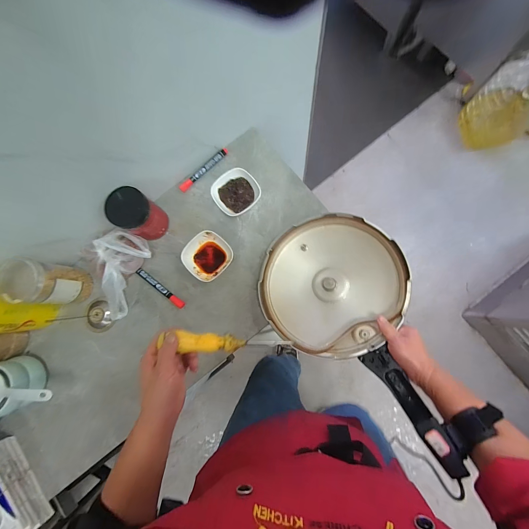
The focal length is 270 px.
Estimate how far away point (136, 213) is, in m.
0.546
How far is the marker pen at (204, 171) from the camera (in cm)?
64.5
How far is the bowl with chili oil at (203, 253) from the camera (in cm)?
61.1
